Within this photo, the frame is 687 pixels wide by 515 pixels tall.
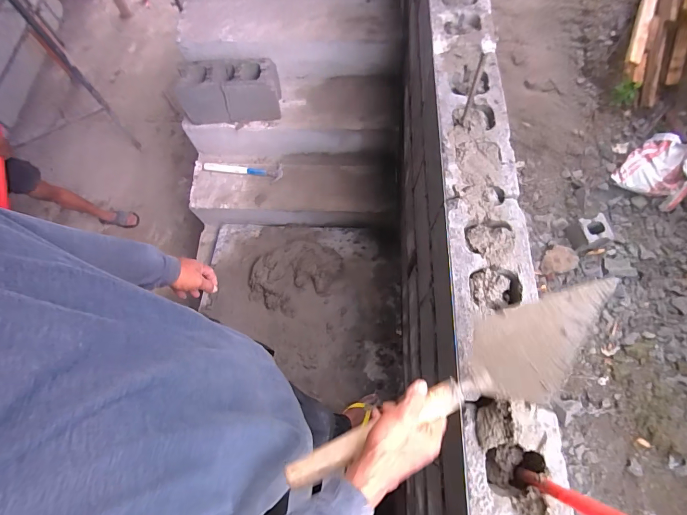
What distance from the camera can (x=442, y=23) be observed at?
968 mm

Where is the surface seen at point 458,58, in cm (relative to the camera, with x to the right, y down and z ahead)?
(29.1, -50.5, 90.1)

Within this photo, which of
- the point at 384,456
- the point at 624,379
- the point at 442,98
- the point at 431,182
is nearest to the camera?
the point at 384,456

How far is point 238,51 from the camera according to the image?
1643 mm

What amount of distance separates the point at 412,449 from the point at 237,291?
1.421 m

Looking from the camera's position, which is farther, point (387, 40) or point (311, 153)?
point (311, 153)

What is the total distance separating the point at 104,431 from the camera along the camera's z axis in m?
0.220

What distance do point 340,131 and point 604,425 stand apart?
226.4cm

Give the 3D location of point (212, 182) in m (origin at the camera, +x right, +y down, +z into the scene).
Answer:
(-0.685, -0.392, 1.845)

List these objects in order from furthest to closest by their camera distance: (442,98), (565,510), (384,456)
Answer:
1. (442,98)
2. (565,510)
3. (384,456)

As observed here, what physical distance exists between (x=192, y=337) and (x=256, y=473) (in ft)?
0.630

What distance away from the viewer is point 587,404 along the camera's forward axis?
85.01 inches

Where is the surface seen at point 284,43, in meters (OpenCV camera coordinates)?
(-0.276, -0.993, 1.647)

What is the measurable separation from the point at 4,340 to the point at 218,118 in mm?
1639

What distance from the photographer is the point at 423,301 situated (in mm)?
1034

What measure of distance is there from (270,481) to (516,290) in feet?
1.764

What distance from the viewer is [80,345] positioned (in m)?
0.240

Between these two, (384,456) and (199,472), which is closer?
(199,472)

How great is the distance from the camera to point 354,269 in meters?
1.722

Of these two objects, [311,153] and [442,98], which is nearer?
[442,98]

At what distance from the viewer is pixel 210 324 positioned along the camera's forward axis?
472 mm

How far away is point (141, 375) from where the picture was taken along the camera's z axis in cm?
27.3

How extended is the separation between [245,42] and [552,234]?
229.9 centimetres
